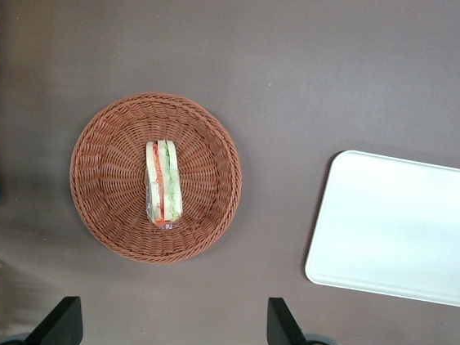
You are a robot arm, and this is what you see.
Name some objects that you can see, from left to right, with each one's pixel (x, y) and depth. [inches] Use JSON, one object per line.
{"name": "brown wicker basket", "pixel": [108, 159], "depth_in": 22.8}
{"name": "wrapped sandwich", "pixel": [163, 194], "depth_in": 19.5}
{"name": "white rectangular tray", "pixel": [384, 225], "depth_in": 23.7}

